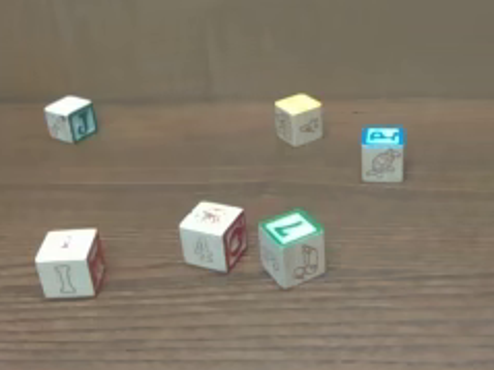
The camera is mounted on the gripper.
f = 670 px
**Question:** I'd like to know the width of the whitish printed cube at (71, 257).
[A] 0.8 inches
[B] 0.4 inches
[C] 1.5 inches
**Answer:** [C] 1.5 inches

